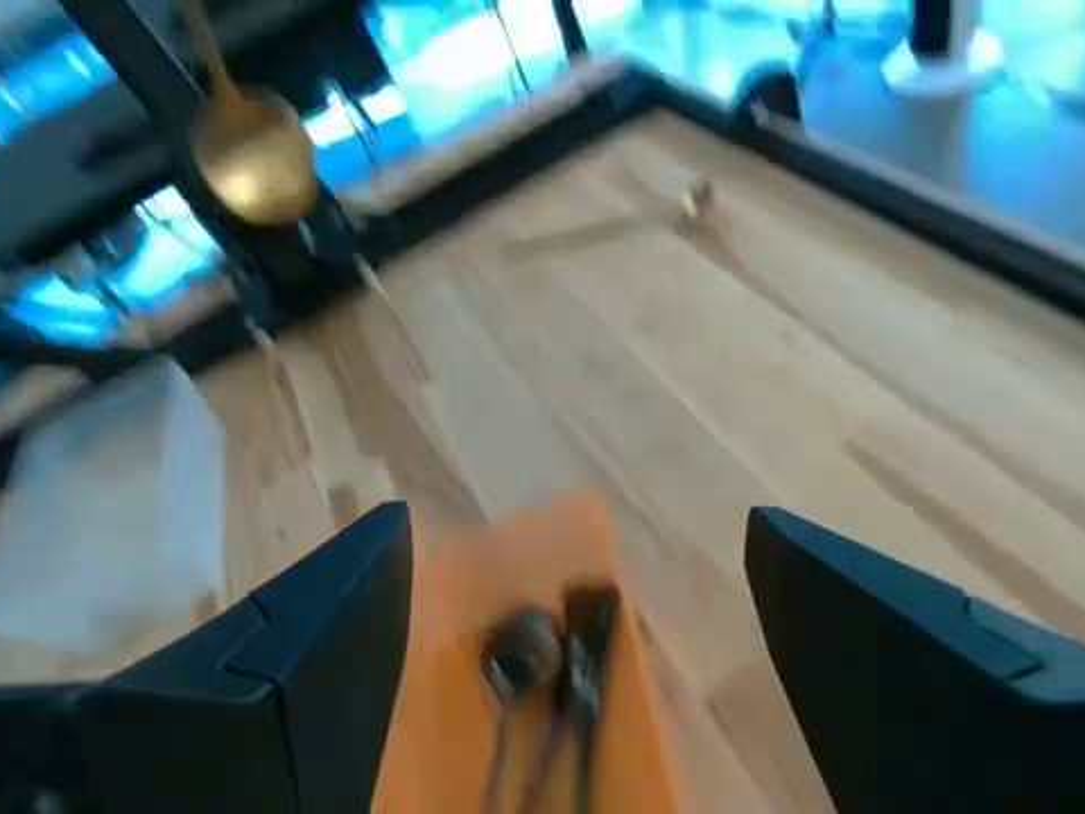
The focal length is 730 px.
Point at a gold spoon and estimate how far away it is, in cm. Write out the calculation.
Position in the image: (252, 145)
Opposite edges: (191, 132), (275, 93)
Apparent size = sqrt((275 - 191)**2 + (132 - 93)**2) = 93 px
Real size ~ 3.2 cm
Distance = focal length * real size / apparent size = 730 * 3.2 / 93 = 25.1 cm
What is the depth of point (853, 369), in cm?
41.2
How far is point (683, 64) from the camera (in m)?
2.590
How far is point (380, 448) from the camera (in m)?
0.502
